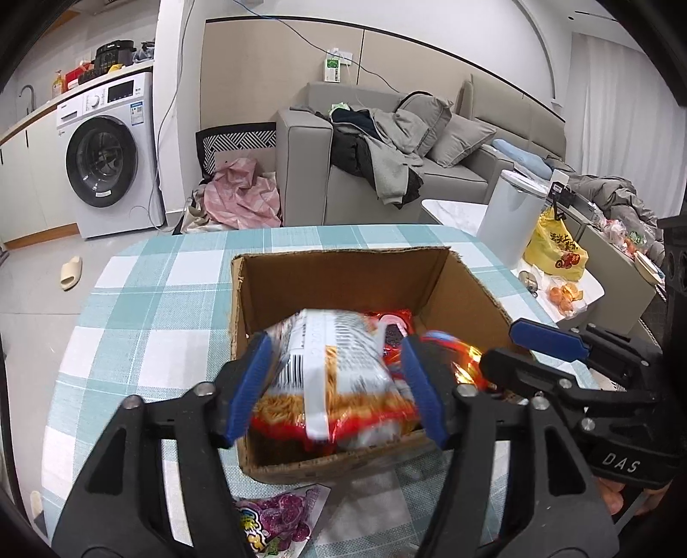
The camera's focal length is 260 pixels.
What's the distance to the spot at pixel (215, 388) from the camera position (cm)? 7.9
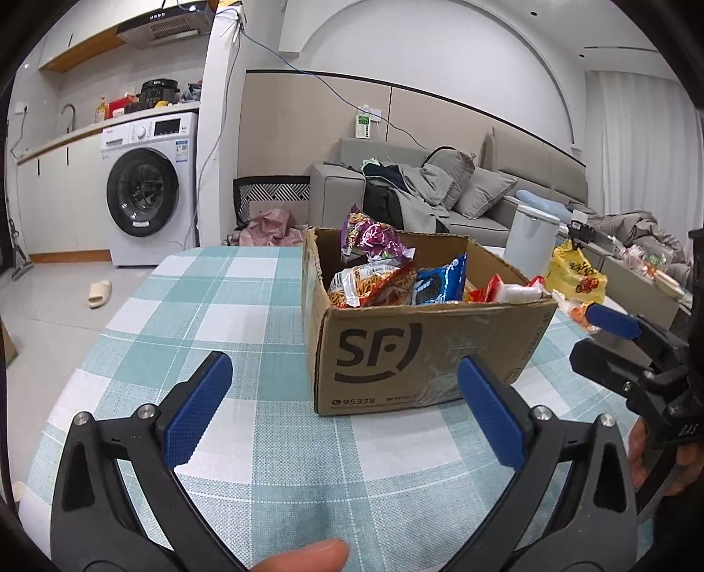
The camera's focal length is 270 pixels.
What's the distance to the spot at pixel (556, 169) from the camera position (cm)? 210.2
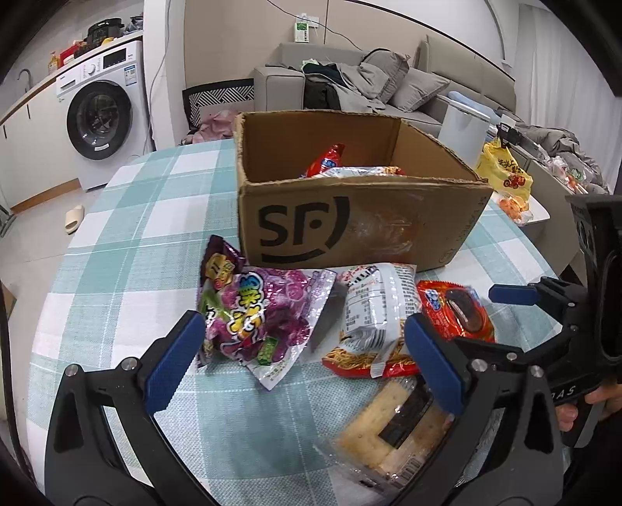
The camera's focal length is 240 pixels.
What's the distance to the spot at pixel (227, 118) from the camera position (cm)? 153.4
